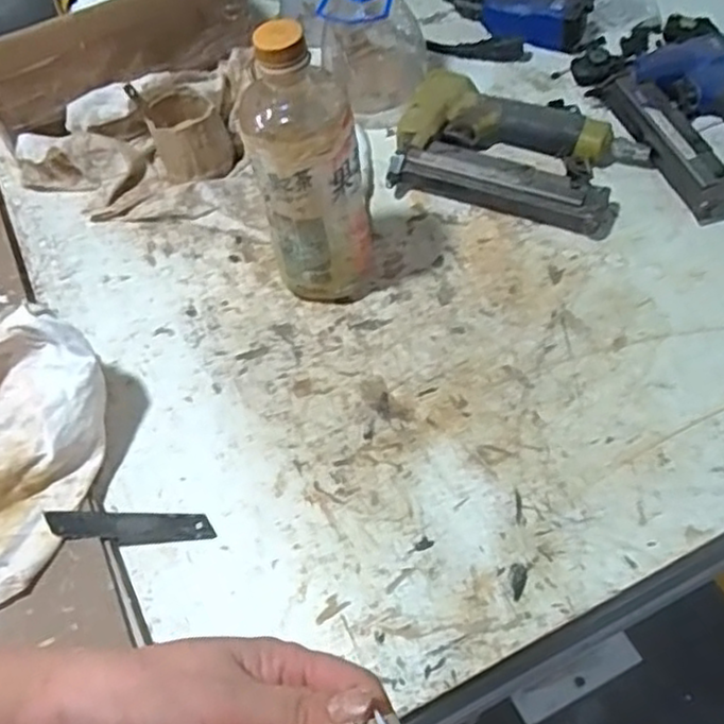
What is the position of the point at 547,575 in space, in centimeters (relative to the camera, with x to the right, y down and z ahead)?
(10.8, 12.4, 43.7)

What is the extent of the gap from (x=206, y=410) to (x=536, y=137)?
36.6 cm

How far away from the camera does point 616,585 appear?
430 millimetres

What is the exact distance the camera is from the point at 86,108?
0.639 m

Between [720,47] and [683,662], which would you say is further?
[683,662]

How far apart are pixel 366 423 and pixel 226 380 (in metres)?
0.108

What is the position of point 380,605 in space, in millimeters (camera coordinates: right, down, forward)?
(11, 140, 432)

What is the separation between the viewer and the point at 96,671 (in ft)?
0.903

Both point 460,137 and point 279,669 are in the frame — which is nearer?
point 279,669

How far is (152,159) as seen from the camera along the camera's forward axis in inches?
26.76

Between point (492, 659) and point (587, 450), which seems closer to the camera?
point (492, 659)

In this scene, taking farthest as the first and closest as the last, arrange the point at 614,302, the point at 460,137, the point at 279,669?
the point at 460,137 → the point at 614,302 → the point at 279,669

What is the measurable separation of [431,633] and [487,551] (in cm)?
5.9

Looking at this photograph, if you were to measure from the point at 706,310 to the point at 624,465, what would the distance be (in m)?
0.151

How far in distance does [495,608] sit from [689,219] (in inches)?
14.27

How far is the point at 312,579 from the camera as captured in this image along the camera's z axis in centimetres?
44.3

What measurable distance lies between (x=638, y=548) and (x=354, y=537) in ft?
0.552

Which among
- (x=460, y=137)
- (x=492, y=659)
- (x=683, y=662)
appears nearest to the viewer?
(x=492, y=659)

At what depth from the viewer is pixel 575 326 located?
0.547 m

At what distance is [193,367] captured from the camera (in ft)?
1.785

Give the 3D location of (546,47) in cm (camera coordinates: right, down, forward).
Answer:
(18.3, -31.3, 74.9)

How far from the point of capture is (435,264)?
1.934ft

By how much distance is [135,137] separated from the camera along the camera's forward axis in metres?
0.671
